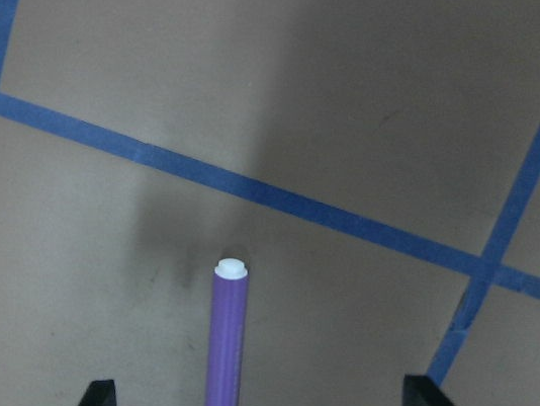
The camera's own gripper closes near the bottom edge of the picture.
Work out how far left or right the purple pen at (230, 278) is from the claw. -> Looks like 0.8 centimeters left.
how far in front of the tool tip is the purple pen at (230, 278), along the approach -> Approximately 5.3 centimeters.
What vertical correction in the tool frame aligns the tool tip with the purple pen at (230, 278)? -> It's 2.5 centimeters up.
